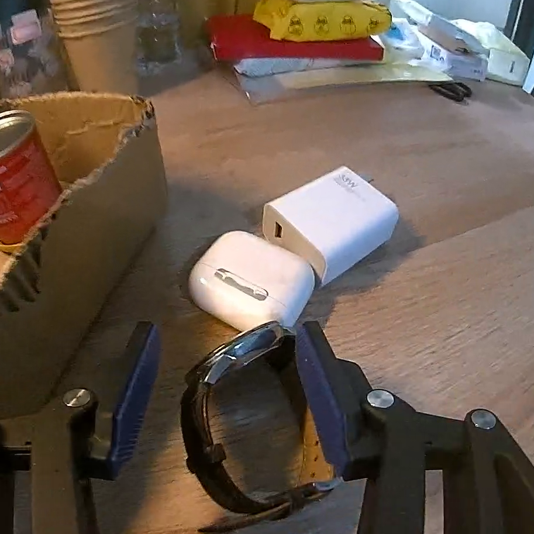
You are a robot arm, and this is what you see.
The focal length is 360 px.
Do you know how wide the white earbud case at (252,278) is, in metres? 0.05 metres
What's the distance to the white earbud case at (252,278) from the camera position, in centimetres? 15 centimetres
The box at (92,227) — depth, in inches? 5 inches
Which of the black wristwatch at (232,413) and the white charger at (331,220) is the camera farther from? The white charger
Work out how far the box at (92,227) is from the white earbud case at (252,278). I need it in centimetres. 7 centimetres
